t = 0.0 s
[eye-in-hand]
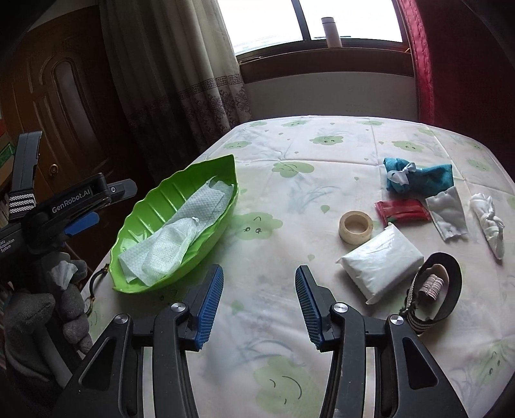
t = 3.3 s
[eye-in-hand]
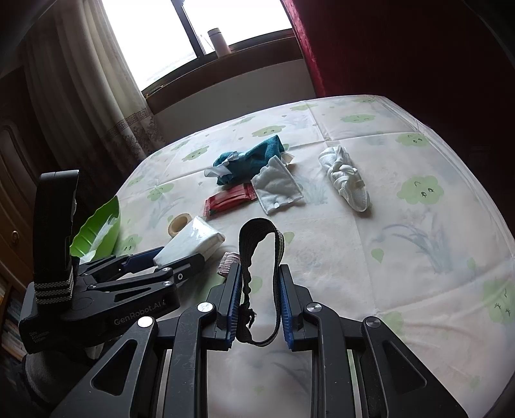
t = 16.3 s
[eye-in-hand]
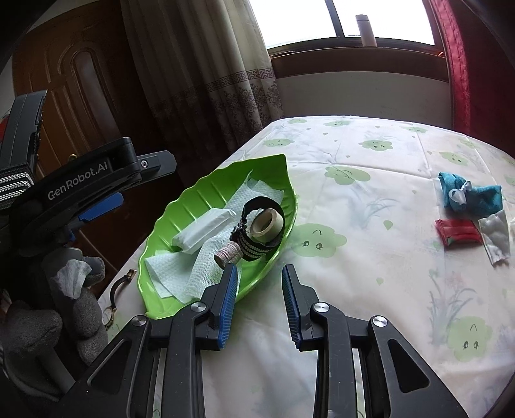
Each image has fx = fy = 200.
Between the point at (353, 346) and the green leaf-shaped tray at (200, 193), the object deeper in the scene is the green leaf-shaped tray at (200, 193).
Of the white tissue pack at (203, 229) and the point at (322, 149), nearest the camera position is the white tissue pack at (203, 229).
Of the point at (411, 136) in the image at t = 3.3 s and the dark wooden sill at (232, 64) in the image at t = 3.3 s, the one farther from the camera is the dark wooden sill at (232, 64) in the image at t = 3.3 s.
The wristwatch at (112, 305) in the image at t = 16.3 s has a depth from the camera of 20.2 cm.
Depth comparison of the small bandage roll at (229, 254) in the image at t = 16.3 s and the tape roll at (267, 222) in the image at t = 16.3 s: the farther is the tape roll.
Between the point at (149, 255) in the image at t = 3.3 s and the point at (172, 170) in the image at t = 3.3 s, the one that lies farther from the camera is the point at (172, 170) in the image at t = 3.3 s.
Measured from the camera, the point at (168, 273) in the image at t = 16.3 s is 19.3 cm away.
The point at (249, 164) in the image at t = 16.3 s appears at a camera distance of 28.2 cm.
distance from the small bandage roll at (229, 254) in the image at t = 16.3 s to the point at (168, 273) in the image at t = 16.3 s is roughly 8.4 cm
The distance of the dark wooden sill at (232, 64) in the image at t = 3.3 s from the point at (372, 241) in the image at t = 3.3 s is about 89.0 cm.
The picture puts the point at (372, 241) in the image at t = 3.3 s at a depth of 15.2 cm.
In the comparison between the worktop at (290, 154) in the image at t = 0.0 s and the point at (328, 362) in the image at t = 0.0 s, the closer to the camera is the point at (328, 362) in the image at t = 0.0 s.
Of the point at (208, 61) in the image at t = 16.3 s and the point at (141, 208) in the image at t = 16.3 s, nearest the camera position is the point at (208, 61) in the image at t = 16.3 s.
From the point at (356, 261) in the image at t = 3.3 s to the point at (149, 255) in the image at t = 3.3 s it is 20.2 cm.
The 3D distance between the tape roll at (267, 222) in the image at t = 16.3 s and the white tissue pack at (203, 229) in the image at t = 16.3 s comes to 7.0 cm.
